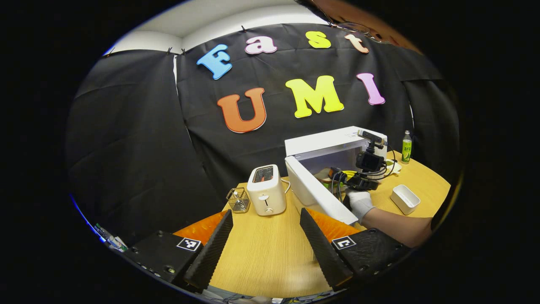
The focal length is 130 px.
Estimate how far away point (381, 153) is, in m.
0.369
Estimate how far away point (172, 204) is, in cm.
57.7
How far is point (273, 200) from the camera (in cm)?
45.7
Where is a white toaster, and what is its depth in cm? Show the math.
Position in the image: (265, 188)
Edges: (249, 195), (282, 187)
Span in pixels = √((282 − 249)² + (195 − 187)²) = 34 px
Real span ≈ 12.1 cm
Depth = focal length × real span / span in pixels = 130 × 12.1 / 34 = 46.3 cm
